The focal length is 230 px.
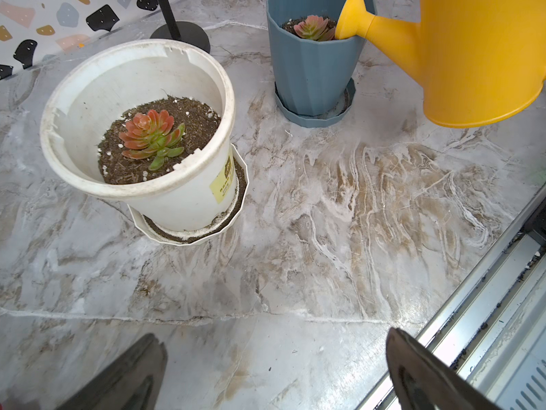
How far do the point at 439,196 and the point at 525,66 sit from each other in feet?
0.578

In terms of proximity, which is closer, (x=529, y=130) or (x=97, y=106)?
(x=97, y=106)

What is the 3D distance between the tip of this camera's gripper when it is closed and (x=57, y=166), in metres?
0.209

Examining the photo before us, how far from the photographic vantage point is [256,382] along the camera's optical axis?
244mm

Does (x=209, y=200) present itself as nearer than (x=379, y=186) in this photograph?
Yes

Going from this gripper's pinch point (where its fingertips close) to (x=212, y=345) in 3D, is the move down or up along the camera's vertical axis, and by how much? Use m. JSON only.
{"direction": "down", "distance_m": 0.097}

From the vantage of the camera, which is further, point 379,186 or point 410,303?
point 379,186

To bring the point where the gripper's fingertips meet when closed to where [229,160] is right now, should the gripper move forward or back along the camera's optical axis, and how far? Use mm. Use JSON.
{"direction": "forward", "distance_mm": 164}

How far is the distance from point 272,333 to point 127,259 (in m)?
0.203

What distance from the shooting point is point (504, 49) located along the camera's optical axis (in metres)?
0.180

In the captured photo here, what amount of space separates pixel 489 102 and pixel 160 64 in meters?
0.321

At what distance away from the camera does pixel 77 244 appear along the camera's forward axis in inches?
11.88

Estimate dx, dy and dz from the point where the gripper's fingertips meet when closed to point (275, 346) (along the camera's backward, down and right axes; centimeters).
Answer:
(-16.4, 9.9, 0.2)

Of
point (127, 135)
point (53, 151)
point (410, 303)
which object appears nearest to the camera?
point (53, 151)

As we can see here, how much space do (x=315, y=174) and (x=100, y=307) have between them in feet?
1.053

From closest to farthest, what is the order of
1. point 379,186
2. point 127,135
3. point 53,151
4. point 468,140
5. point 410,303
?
point 53,151, point 127,135, point 410,303, point 379,186, point 468,140

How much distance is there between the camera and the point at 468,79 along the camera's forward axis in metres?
0.203

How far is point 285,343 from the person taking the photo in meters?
0.259

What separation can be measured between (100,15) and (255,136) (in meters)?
0.414

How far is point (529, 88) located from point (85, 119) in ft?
1.345

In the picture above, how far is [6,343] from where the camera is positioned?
0.258m

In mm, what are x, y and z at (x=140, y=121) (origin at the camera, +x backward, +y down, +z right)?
(-228, -76, -129)

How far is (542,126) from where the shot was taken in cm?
38.2

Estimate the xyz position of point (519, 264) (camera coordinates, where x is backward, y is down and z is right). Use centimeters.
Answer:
(-29.5, 7.3, 32.5)

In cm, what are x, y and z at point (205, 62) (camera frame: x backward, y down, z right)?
(-23.0, -13.0, -6.6)

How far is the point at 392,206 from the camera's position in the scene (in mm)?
325

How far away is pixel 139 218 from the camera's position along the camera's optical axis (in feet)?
1.000
